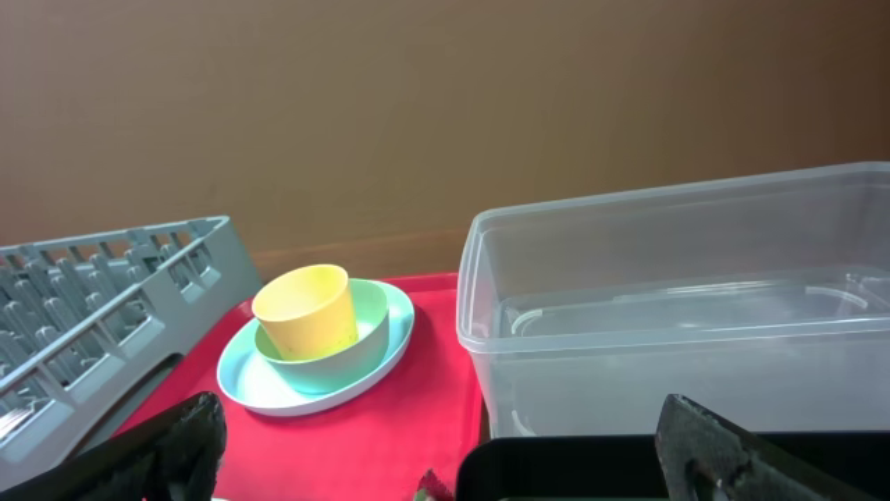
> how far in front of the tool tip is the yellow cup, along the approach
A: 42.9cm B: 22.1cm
B
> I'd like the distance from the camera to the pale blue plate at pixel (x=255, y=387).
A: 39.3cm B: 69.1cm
A
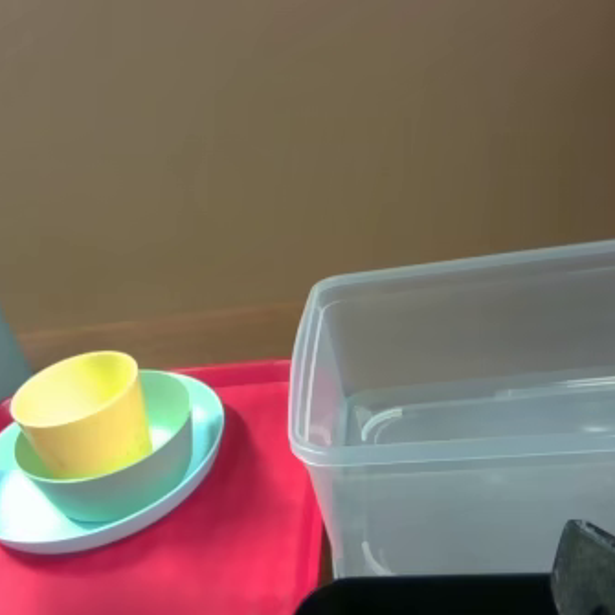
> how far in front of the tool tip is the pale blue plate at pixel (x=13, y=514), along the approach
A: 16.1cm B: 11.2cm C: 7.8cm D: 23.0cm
D
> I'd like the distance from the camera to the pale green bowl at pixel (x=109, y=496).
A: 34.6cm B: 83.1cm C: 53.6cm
A
